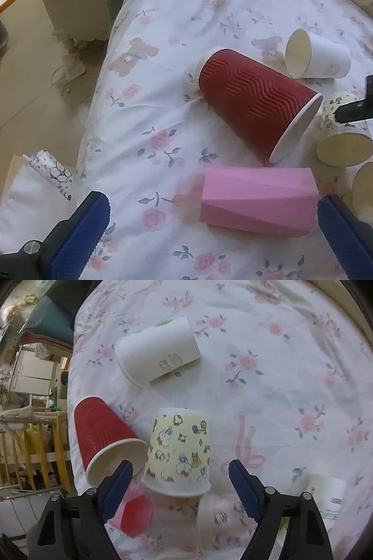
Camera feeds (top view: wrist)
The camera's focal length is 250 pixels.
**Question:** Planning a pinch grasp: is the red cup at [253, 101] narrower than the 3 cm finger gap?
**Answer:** no

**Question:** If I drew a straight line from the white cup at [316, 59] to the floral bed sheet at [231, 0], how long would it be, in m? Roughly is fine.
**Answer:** A string stretched from the white cup at [316, 59] to the floral bed sheet at [231, 0] would measure 0.20 m.

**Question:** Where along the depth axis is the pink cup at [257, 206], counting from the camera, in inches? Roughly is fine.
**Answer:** In camera coordinates, the pink cup at [257, 206] has a depth of 7 in.

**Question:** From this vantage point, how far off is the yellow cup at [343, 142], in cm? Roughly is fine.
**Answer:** From the lens, the yellow cup at [343, 142] is about 24 cm away.

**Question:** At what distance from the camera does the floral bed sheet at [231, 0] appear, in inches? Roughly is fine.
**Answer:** The depth of the floral bed sheet at [231, 0] is 16 in.

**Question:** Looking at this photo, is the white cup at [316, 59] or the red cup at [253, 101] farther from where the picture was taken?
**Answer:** For the white cup at [316, 59] versus the red cup at [253, 101], the deeper object is the white cup.

